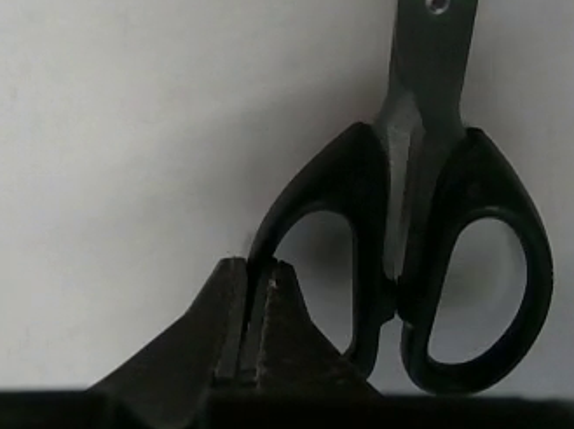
[INFO] pixel x=457, y=295 distance from lens (centimetres): 16.2
[INFO] estimated depth of pixel x=297, y=110 (centimetres): 14.1
[INFO] depth to the black-handled scissors at x=437, y=234 (centimetres): 14.0
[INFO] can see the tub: No
[INFO] pixel of the table: x=2, y=39
